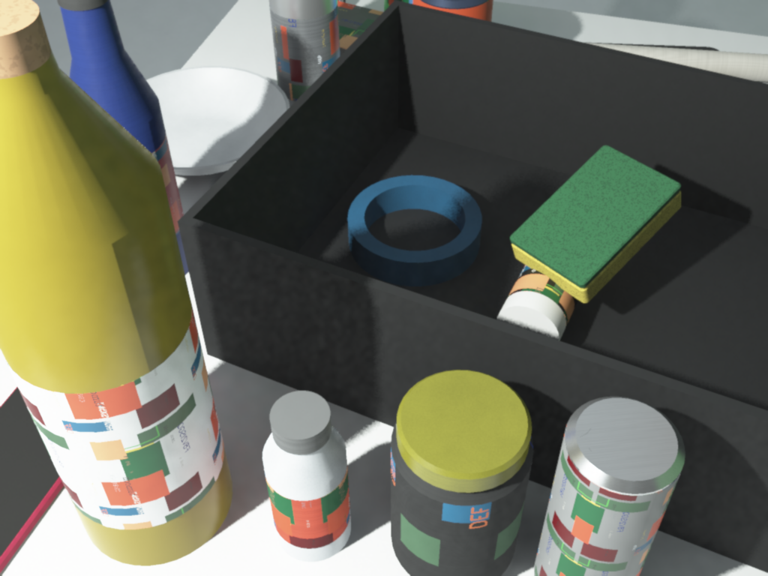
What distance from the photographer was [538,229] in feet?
1.964

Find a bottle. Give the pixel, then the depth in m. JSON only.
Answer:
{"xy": [307, 478], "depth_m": 0.449}

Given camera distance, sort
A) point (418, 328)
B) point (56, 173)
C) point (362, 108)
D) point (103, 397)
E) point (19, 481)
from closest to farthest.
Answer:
point (56, 173) < point (103, 397) < point (418, 328) < point (19, 481) < point (362, 108)

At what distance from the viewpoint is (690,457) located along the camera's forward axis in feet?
1.521

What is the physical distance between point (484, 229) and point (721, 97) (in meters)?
0.196

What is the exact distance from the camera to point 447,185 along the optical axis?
0.699m

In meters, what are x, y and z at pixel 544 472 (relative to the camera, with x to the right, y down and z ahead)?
(0.095, 0.109, 0.529)

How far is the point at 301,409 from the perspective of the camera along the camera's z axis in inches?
17.53

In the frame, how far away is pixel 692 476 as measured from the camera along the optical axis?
1.551 ft

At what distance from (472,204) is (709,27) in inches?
71.64

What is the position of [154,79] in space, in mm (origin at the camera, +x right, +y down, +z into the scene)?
(-205, -186, 802)

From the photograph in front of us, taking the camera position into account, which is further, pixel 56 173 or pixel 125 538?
pixel 125 538

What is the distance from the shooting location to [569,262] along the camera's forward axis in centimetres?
57.8

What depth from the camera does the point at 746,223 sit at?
0.701 m

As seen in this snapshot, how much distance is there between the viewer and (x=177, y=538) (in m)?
0.492

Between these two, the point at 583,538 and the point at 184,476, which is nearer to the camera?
the point at 583,538

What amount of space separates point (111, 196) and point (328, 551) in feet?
0.820

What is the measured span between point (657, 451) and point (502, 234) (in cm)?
32.1
